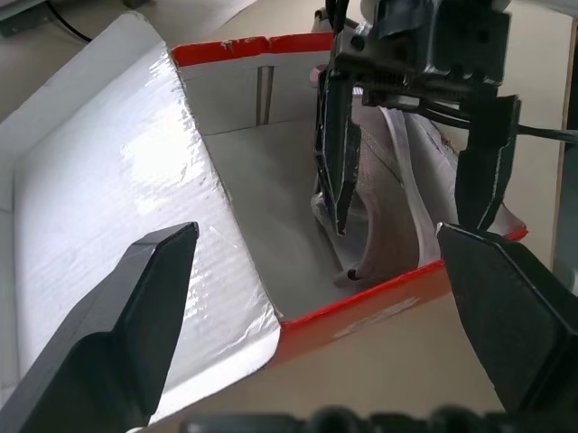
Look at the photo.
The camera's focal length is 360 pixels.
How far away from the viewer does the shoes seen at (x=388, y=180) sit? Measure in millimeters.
about 225 mm
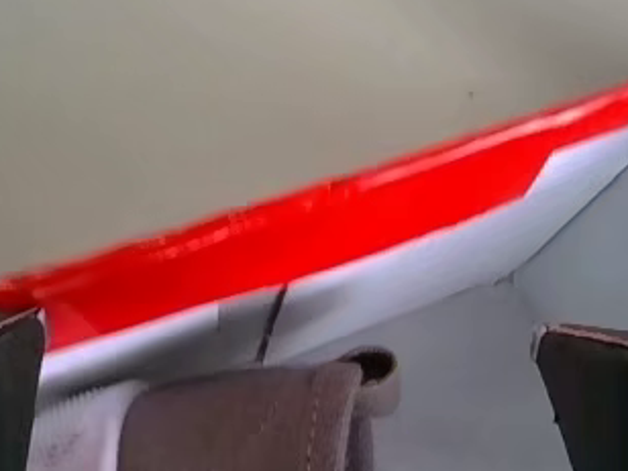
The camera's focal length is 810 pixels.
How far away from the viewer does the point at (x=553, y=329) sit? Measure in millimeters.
about 108 mm
